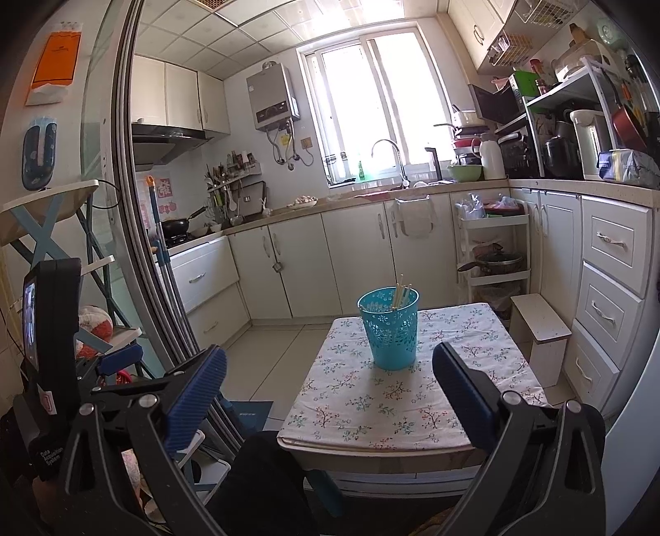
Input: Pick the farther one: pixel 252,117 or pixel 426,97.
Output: Pixel 252,117.
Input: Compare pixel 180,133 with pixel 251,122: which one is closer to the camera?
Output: Pixel 180,133.
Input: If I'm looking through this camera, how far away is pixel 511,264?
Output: 3.2 ft.
